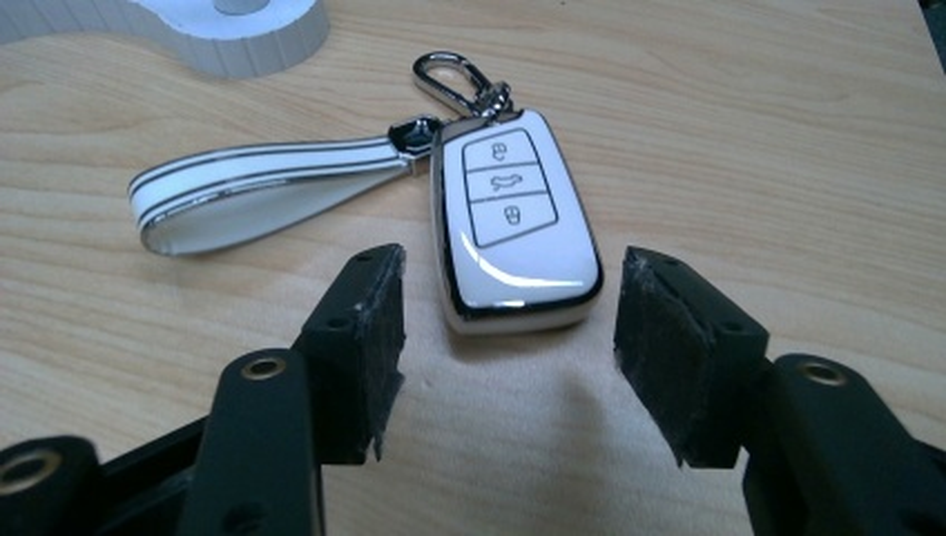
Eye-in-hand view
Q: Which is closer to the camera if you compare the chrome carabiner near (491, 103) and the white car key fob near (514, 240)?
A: The white car key fob sits closer.
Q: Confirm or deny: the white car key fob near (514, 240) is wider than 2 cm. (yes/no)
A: yes
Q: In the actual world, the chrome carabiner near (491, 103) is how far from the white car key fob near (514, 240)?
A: About 2.5 in apart.
